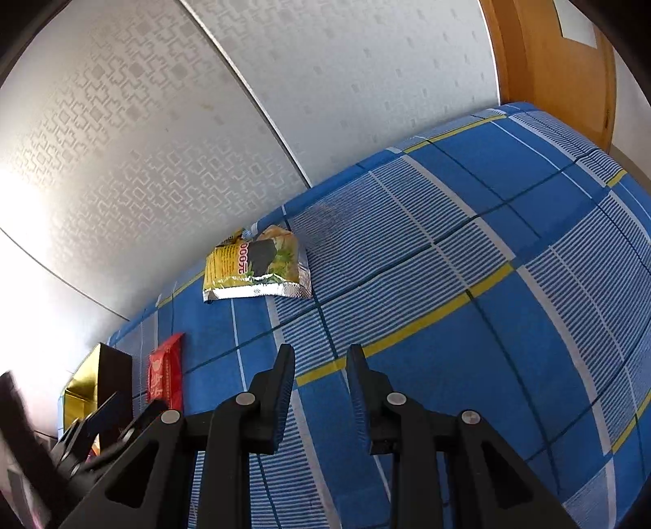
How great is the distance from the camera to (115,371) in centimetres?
22.7

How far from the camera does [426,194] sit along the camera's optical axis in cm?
18.7

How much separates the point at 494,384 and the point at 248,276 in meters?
0.19

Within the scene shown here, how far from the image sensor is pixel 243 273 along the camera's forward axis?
0.20 meters

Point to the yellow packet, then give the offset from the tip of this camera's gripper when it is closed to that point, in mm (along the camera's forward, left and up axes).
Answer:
[256, 265], offset (66, 52, 51)

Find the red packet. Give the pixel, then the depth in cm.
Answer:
[166,372], 19.9 cm

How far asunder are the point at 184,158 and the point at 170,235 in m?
0.11

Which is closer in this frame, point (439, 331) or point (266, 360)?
point (439, 331)

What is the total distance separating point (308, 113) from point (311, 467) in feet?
1.05

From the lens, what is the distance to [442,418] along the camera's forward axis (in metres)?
0.07

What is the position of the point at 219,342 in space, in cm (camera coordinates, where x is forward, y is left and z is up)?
(20.7, 9.1, -5.2)

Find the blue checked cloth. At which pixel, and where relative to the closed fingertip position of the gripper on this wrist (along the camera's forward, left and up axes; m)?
(488,305), offset (-0.001, -0.102, 0.023)

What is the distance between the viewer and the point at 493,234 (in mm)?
146

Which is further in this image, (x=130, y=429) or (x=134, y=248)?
(x=134, y=248)

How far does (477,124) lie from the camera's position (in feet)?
0.67

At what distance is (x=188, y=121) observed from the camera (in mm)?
191

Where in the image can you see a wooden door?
[549,57]

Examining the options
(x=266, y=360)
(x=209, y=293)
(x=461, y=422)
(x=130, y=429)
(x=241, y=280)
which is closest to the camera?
(x=461, y=422)

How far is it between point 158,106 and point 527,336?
360 mm

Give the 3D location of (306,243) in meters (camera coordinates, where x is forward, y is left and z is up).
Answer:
(0.217, 0.013, 0.035)

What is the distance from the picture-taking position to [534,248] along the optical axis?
12.6 cm
